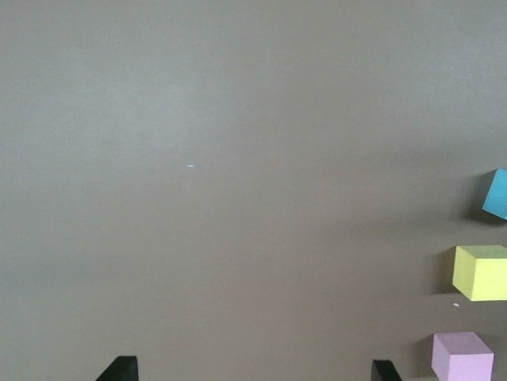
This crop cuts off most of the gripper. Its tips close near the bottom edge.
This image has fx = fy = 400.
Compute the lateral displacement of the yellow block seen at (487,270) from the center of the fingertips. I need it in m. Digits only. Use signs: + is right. 0.276
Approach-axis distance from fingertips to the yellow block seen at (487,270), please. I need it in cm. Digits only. 34.3
